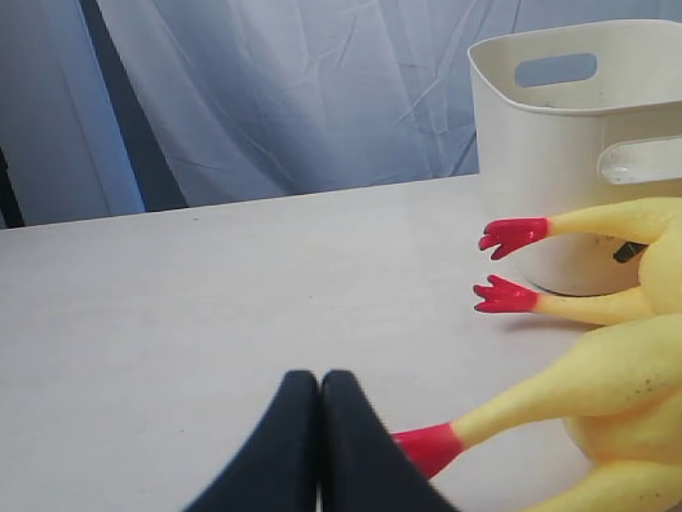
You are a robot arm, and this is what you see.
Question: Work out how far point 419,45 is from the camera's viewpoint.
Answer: 76.9 centimeters

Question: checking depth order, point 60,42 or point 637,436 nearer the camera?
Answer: point 637,436

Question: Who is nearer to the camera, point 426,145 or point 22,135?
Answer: point 426,145

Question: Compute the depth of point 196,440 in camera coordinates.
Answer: 38.9 centimeters

